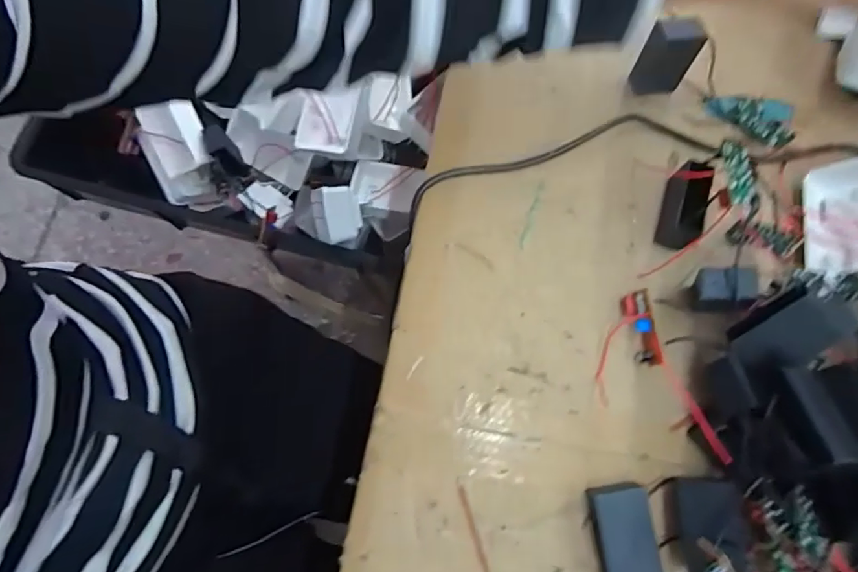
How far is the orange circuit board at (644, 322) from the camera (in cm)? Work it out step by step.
Edges: (632, 292), (650, 365)
Physical span ~ 4.5 cm
Span in the image = sqrt((650 - 632)**2 + (365 - 292)**2) = 75 px
Focal length ~ 520 px
Distance from the camera = focal length * physical span / span in the image = 520 * 4.5 / 75 = 31.2 cm
